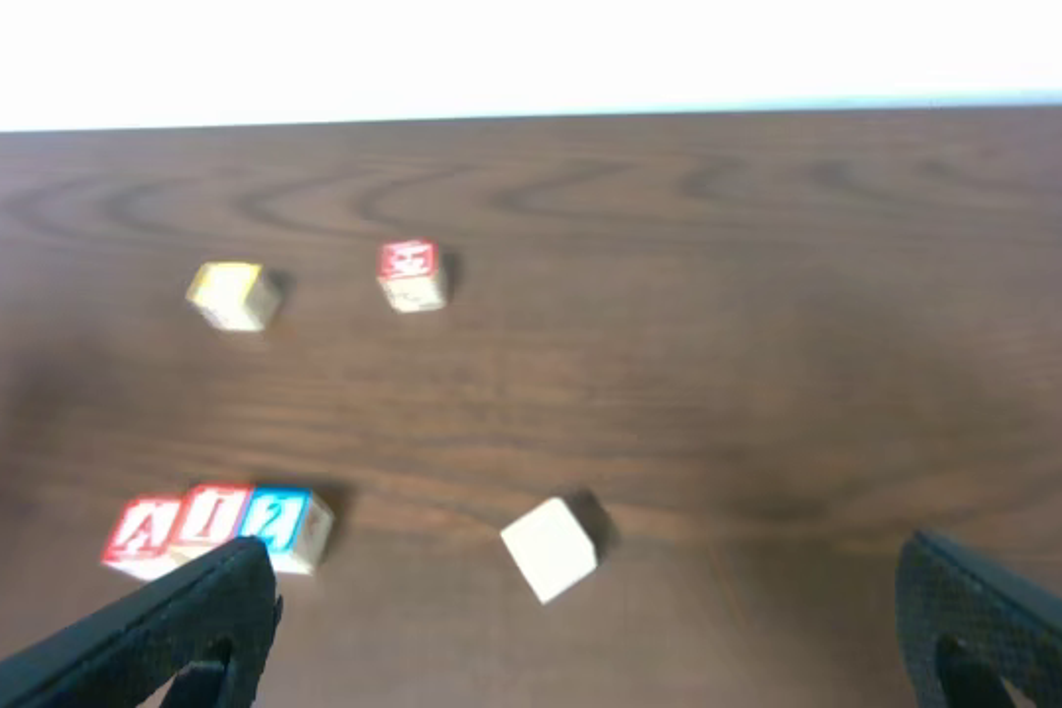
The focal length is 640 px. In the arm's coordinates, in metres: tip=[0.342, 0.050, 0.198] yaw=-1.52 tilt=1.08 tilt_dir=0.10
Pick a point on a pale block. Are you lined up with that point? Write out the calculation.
Pale block: pixel (551, 547)
Where the gripper would land if it went straight down: below the picture
Gap right in the picture ≈ -0.027 m
Gap up in the picture ≈ 0.071 m
Picture right, in the arm's axes = (cos(yaw), sin(yaw)) = (cos(-1.52), sin(-1.52)) = (0.051, -0.999)
Picture up, in the arm's axes = (-sin(yaw), cos(yaw)) = (0.999, 0.051)
Move = gap right × picture right + gap up × picture up = -0.027 × (0.051, -0.999) + 0.071 × (0.999, 0.051) = (0.070, 0.031) m
Goal = tip + move = (0.342, 0.050) + (0.070, 0.031) = (0.412, 0.081) m
Length of the move = √(0.070² + 0.031²) = 0.077 m
Lined up (within 0.02 m)? 0.077 ≥ 0.02, so no
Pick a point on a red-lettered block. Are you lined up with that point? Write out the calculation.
Red-lettered block: pixel (136, 553)
Where the gripper would land if it went straight down: below the picture
Gap right in the picture ≈ -0.220 m
Gap up in the picture ≈ 0.072 m
Picture right, in the arm's axes = (cos(yaw), sin(yaw)) = (cos(-1.52), sin(-1.52)) = (0.051, -0.999)
Picture up, in the arm's axes = (-sin(yaw), cos(yaw)) = (0.999, 0.051)
Move = gap right × picture right + gap up × picture up = -0.220 × (0.051, -0.999) + 0.072 × (0.999, 0.051) = (0.061, 0.223) m
Goal = tip + move = (0.342, 0.050) + (0.061, 0.223) = (0.403, 0.273) m
Length of the move = √(0.061² + 0.223²) = 0.231 m
Lined up (within 0.02 m)? 0.231 ≥ 0.02, so no
